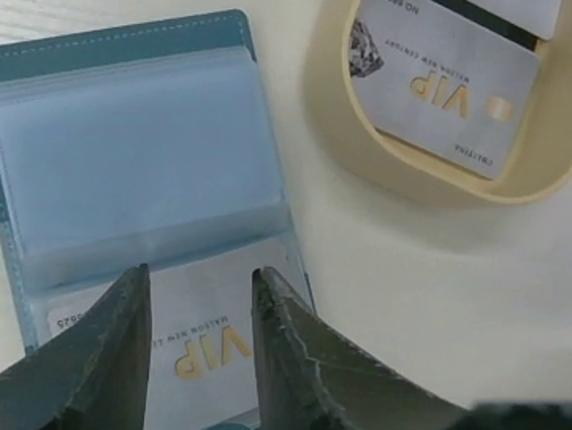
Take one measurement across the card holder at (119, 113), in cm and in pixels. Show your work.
True size ≈ 9.9 cm
Opposite edges: (13, 296), (293, 232)
Size in pixels = √((293 - 13)² + (296 - 232)²) = 287 px
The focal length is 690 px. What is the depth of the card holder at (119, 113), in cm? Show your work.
Distance = focal length · true size / size in pixels = 690 · 9.9 / 287 = 23.8 cm
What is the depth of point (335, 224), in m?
0.262
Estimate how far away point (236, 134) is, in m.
0.244
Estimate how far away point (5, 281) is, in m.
0.230
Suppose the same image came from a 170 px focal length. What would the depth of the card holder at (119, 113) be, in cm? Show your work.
Distance = focal length · true size / size in pixels = 170 · 9.9 / 287 = 5.9 cm
